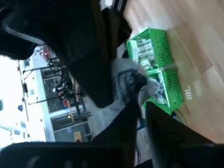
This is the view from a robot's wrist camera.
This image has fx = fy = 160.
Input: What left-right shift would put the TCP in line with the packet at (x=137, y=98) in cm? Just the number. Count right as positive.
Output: -0.5
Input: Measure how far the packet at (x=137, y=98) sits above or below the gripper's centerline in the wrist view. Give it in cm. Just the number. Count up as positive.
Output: 0.9
